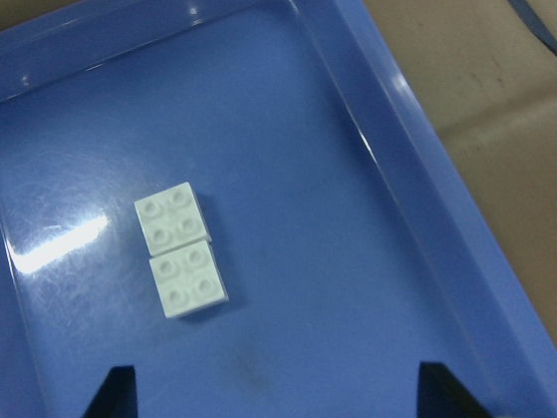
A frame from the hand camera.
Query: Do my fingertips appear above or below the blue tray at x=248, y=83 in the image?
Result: In the image, the fingertips are below the blue tray at x=248, y=83.
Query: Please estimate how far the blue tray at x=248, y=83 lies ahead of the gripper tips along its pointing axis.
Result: Looks like 141 millimetres.
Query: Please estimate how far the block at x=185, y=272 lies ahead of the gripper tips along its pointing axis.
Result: Looks like 81 millimetres.
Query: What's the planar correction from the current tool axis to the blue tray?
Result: Move 7 millimetres left and 120 millimetres up.
